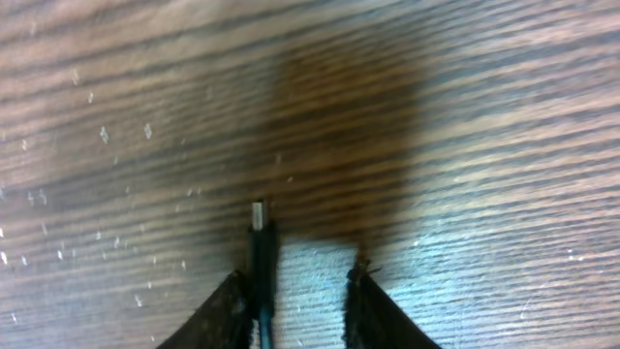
distance camera the spot at pixel <158, 283>
Give it in cm. Number only.
Answer:
10
Give the depth of the spot at pixel <201, 211> relative to the camera. Give it in cm. Number only.
Answer:
9
What distance separates the spot at pixel <148, 333> from the camera in cm? Number only.
Answer:
11
In this picture, how far from the camera is the spot at pixel <606, 88> in cm? Number only.
Answer:
7
is the camera less than 20 cm away from the spot at pixel <583, 230>
Answer yes or no.
Answer:
yes
How far away does the spot at pixel <89, 246> sit from the point where this was shot in cm? Number only.
Answer:
10
